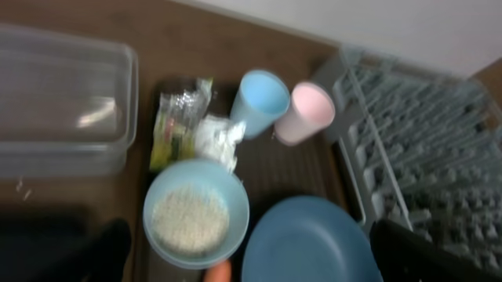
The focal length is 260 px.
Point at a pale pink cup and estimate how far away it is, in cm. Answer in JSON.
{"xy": [295, 124], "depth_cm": 38.8}
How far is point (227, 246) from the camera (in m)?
0.296
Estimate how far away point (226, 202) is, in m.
0.330
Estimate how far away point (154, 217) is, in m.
0.290
